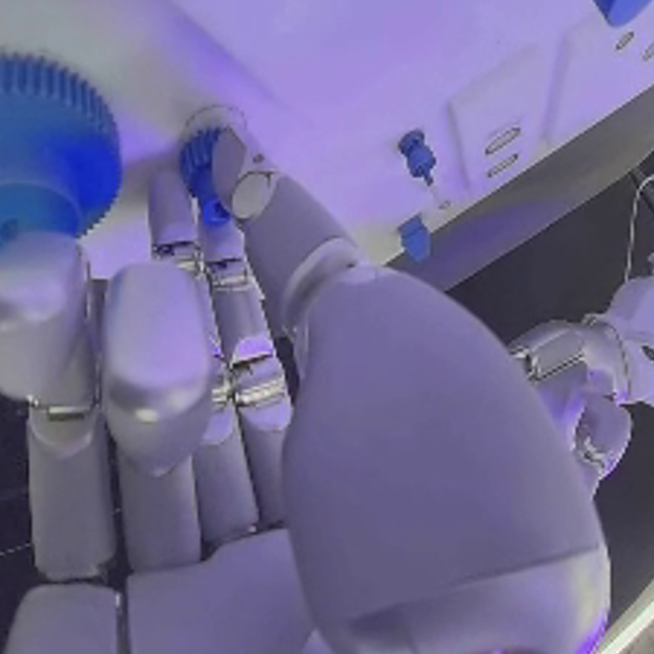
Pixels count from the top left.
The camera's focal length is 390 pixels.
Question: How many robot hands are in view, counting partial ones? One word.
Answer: Two

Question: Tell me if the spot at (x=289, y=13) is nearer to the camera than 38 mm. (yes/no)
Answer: No

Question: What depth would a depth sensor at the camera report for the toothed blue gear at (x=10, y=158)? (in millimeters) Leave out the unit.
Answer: 70

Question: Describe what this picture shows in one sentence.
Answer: A grey humanoid robot hand reaches toward a pale board with blue toothed parts on it, and part of another robot hand shows at the right.

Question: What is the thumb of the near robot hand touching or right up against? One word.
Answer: Gear

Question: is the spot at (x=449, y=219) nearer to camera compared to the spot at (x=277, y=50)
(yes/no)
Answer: No

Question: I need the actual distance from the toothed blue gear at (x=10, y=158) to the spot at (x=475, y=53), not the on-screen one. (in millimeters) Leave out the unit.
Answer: 160

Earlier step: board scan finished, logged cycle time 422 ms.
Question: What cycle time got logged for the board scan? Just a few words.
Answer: 422 ms

